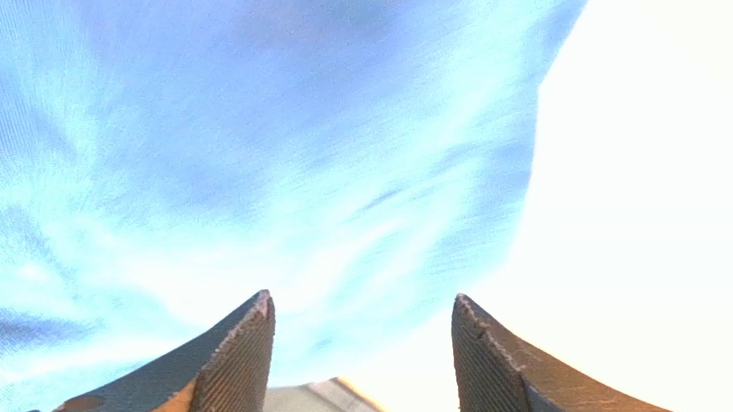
What's the depth of the surface at <658, 307> in this frame? Roughly is fine. Don't use digits.
Four hundred thirty-six millimetres
Which sits in front relative to the camera, the surface at <517, 374> or the surface at <717, 336>?
The surface at <517, 374>
depth of the surface at <698, 326>
Roughly is fine. Don't use digits.
Four hundred fifty-five millimetres
Is the surface at <574, 103> further away from the camera than the surface at <677, 375>? (yes/no)
No
Give me the range from the camera to the surface at <636, 299>. Roughly is fine. Don't use digits.
Four hundred twenty-six millimetres
